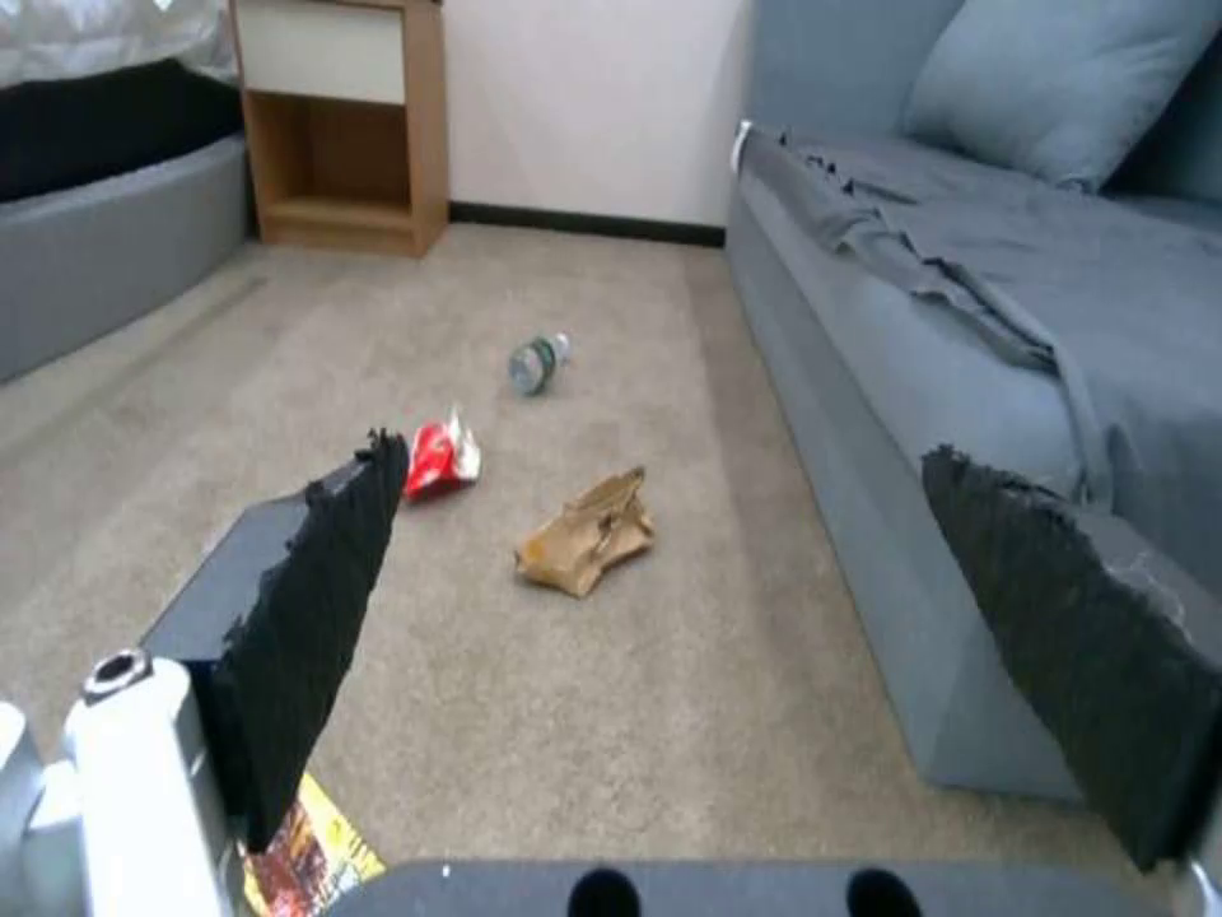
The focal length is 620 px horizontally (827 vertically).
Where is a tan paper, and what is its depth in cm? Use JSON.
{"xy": [600, 530], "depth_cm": 75.7}
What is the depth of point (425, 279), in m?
1.463
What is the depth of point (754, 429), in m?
1.052
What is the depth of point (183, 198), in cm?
123.3
